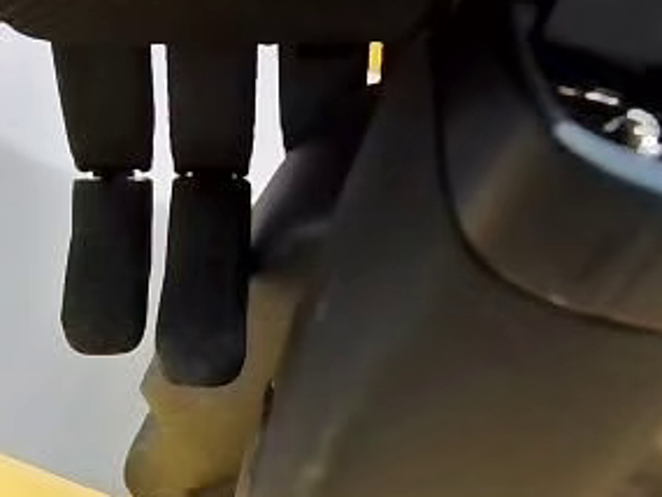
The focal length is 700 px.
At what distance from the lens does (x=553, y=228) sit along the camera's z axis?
65 millimetres

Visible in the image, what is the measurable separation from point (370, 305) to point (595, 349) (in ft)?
0.078

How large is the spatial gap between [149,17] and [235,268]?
0.064 m

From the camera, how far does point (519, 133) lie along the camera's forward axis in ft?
0.202

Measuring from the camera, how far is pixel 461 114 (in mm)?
65

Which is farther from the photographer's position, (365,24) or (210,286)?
(210,286)

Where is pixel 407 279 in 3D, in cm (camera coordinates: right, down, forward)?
(0.8, 0.3, 7.9)

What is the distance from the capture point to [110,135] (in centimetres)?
12.6

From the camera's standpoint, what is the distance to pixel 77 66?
0.112 metres

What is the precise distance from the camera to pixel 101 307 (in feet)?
0.428

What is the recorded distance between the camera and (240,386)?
143 millimetres

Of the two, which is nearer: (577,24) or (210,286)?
(577,24)

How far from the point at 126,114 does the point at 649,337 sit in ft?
0.302

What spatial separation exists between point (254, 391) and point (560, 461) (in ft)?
0.231

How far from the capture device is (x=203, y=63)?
0.117 m

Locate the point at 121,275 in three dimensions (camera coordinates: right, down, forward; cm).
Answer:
(-4.0, 0.5, 13.1)

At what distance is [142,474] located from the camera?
0.187 m

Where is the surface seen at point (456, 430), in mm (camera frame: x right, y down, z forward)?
(14, 21, 87)

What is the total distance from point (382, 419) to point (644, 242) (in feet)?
0.128

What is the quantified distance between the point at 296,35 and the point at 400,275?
0.093ft
